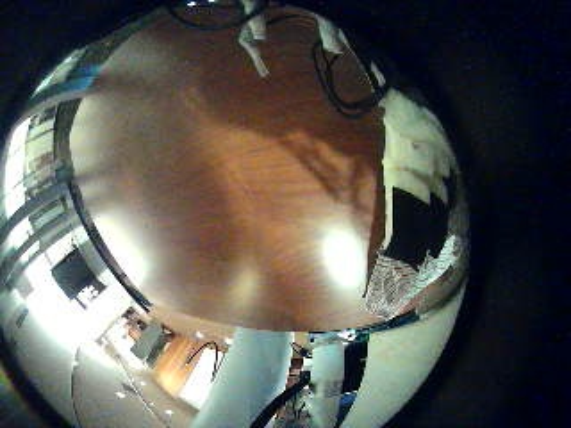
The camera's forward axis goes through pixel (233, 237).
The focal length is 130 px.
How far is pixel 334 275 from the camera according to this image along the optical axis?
0.353ft

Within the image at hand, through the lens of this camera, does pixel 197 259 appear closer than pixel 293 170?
No

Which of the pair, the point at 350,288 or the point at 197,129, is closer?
the point at 197,129

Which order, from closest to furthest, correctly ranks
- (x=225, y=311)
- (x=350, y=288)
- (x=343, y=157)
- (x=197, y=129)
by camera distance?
(x=343, y=157) < (x=197, y=129) < (x=350, y=288) < (x=225, y=311)

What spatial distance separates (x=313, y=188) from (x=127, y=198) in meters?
0.215

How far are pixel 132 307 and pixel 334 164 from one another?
8.051 m

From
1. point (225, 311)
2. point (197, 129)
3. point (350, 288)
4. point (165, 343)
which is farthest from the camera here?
point (165, 343)

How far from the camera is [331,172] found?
7.1 centimetres

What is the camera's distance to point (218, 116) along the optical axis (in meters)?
0.075

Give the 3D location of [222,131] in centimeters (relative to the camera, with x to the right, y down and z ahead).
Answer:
(-0.7, -7.7, 8.0)

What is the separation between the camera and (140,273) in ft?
0.881

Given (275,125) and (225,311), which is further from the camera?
(225,311)

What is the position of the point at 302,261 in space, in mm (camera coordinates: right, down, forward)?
(64, 22, 113)

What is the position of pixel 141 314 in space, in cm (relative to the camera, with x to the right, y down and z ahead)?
(-437.4, 376.8, 511.3)

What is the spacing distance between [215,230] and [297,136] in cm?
10.3

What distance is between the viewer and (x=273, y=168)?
0.274 ft

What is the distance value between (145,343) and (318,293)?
6345 mm

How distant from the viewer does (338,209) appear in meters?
0.081

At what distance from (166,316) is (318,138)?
4.493 meters

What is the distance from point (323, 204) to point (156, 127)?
0.158 m

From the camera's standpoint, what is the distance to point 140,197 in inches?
5.56

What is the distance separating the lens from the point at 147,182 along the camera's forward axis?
0.126m

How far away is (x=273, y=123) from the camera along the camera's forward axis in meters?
0.068
